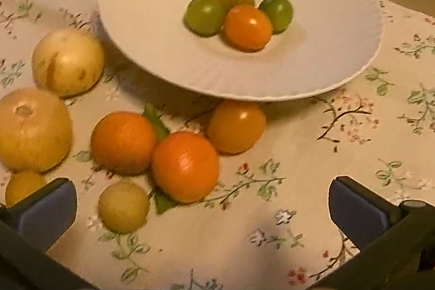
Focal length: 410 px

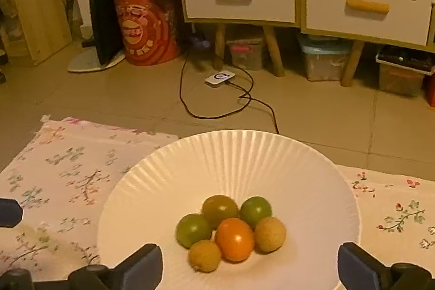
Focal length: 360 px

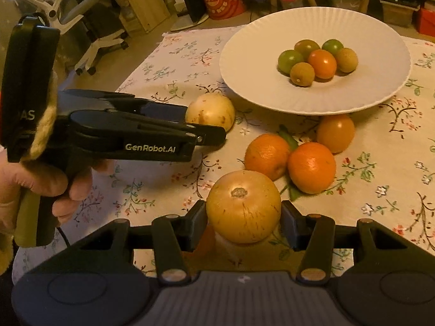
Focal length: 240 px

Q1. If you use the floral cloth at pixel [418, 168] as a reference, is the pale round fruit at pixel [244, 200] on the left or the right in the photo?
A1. Left.

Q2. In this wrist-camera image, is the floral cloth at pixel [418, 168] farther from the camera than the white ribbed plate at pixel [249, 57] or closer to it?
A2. Closer.

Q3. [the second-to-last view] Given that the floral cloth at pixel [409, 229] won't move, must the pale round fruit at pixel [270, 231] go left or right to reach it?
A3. Right.

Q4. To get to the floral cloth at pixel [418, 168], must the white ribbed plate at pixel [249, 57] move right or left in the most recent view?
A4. Right.

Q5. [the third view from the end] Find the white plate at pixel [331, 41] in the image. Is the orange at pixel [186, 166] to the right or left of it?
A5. Left.

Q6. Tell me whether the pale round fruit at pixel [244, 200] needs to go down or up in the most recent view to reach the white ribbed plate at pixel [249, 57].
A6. Up.

